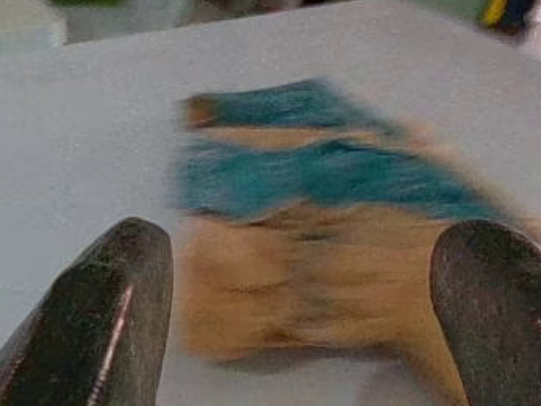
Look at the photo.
Question: Which has the lower depth value, the spot at column 286, row 124 or the spot at column 285, row 150?
Answer: The spot at column 285, row 150 is nearer the lens.

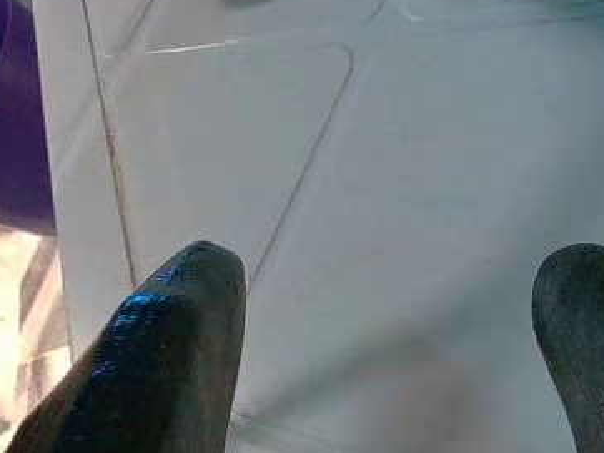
Question: Which has the lower depth value, the spot at column 235, row 288 or the spot at column 368, row 398?
Answer: The spot at column 235, row 288 is nearer the lens.

